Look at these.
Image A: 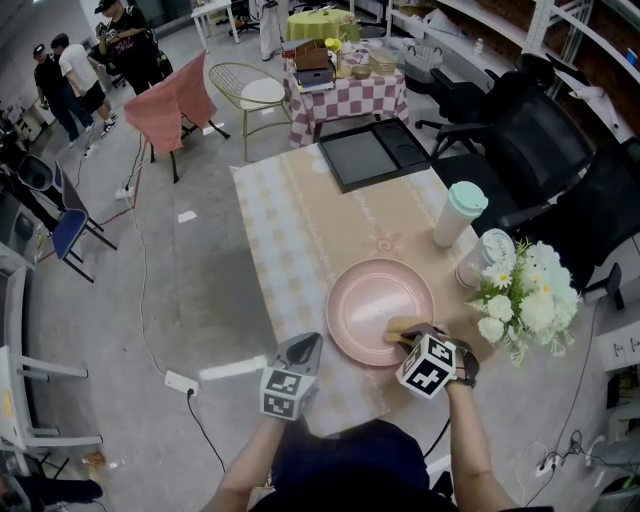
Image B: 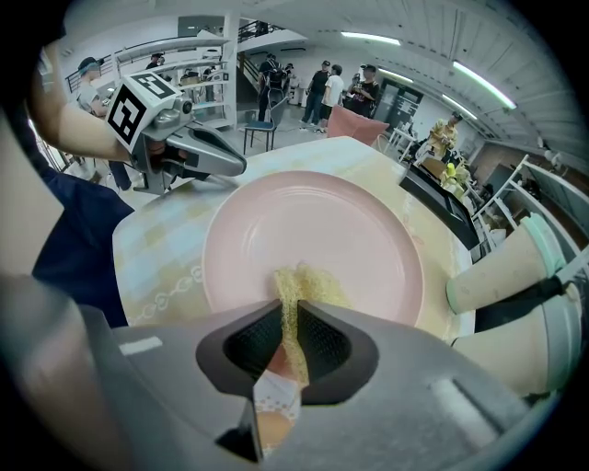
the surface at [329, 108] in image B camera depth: 299.6 centimetres
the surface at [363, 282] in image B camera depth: 14.8 centimetres
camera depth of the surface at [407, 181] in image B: 30.6 centimetres
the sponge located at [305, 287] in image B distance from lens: 11.9 centimetres
